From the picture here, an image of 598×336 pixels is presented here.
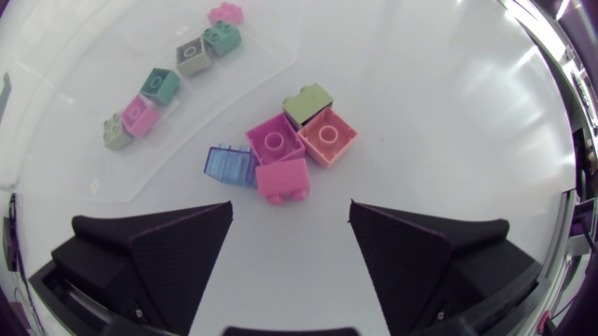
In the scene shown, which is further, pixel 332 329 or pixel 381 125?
pixel 381 125

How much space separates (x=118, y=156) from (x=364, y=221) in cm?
24.2

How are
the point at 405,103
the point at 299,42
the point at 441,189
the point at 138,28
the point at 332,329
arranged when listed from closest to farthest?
1. the point at 332,329
2. the point at 441,189
3. the point at 405,103
4. the point at 299,42
5. the point at 138,28

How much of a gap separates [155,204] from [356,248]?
0.565ft

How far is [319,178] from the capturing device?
0.157 m

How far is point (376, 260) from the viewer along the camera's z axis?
0.257ft

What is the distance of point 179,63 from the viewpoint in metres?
0.175

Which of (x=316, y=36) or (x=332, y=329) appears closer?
(x=332, y=329)

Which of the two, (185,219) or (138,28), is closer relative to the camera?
(185,219)

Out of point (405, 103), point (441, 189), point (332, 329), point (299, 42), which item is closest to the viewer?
point (332, 329)

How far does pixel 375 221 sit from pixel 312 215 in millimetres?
72

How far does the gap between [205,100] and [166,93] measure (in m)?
0.042

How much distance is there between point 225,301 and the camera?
131 millimetres

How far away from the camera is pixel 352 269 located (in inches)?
5.28

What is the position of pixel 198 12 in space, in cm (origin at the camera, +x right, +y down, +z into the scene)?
(-13.5, -20.6, 24.1)

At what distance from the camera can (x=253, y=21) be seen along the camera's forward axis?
0.219 metres

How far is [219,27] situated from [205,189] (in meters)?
0.167

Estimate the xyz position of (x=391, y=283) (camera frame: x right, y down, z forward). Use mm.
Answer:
(40, 51, 64)

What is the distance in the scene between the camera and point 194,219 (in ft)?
0.235

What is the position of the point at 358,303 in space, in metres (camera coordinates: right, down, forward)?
(0.052, 0.115, 0.124)

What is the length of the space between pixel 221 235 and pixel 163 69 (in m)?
0.176

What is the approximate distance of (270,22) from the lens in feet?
0.708

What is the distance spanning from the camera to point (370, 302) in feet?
0.405
